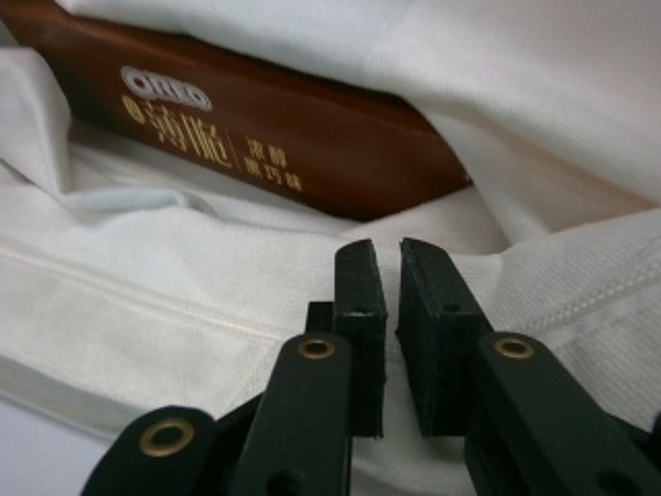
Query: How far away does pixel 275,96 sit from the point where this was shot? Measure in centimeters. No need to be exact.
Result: around 12 centimeters
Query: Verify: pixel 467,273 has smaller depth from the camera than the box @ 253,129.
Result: yes
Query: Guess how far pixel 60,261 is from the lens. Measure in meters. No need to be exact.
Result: around 0.13 meters
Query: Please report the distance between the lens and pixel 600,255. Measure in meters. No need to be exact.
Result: around 0.08 meters
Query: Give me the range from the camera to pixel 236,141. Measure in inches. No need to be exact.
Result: around 6 inches
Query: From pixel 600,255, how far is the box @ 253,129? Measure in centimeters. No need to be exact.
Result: around 11 centimeters
